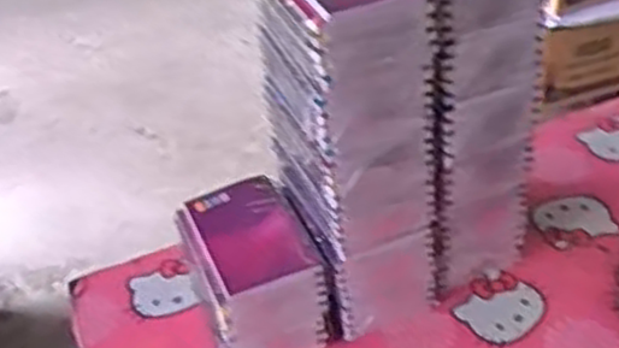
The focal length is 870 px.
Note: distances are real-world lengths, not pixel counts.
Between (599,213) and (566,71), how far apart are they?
1.55 metres

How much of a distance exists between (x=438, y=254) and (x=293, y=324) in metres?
0.15

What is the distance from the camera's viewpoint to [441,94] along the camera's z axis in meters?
0.67

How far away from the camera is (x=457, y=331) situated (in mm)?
795

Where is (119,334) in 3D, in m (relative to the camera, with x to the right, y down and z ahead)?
(-0.181, 0.153, 0.845)

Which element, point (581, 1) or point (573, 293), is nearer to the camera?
point (573, 293)

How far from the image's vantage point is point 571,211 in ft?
2.98

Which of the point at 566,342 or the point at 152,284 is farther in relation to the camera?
the point at 152,284

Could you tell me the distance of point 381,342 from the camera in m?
0.79

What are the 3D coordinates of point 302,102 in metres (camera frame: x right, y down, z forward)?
(-0.005, -0.051, 0.630)

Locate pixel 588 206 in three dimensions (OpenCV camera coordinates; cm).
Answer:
(29.2, 3.4, 91.2)

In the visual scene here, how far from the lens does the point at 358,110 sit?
629 millimetres

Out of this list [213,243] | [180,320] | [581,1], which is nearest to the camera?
[213,243]

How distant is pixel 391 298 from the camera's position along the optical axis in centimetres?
78.2

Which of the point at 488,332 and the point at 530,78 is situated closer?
the point at 530,78

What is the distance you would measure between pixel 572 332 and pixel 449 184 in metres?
0.18

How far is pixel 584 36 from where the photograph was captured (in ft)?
7.69

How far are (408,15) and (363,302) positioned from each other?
11.32 inches

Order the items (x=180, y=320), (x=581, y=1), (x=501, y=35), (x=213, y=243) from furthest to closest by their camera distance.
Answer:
(x=581, y=1)
(x=180, y=320)
(x=213, y=243)
(x=501, y=35)

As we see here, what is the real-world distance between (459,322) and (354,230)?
0.16 metres

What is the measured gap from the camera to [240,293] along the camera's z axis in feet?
2.31

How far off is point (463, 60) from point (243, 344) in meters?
0.32

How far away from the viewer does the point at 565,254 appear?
85.3cm
